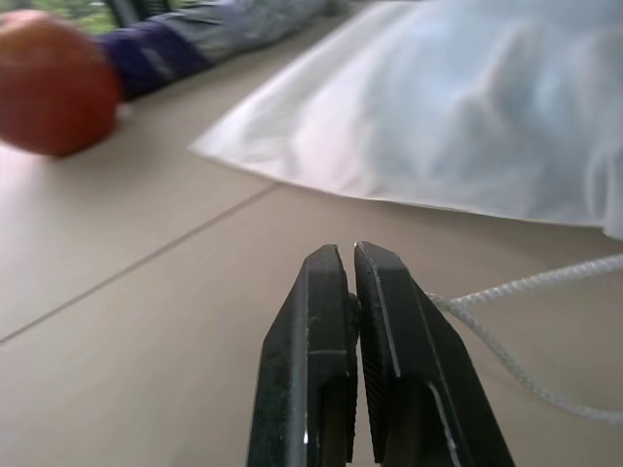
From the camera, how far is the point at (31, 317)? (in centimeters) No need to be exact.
17 cm
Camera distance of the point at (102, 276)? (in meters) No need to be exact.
0.18 m
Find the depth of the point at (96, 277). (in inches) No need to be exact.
7 in
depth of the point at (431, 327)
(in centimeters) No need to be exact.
7 cm
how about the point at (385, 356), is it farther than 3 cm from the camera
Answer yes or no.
yes
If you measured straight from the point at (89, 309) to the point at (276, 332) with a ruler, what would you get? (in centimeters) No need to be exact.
13 cm
